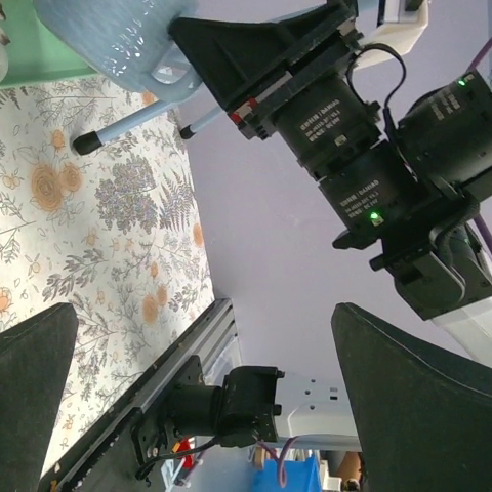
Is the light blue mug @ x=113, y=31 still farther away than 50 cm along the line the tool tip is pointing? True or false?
false
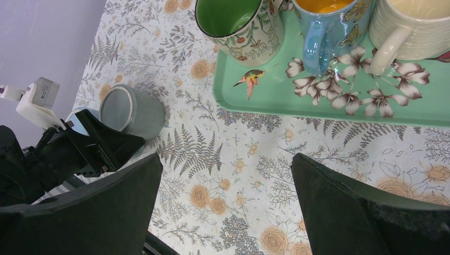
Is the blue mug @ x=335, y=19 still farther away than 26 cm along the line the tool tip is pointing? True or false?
false
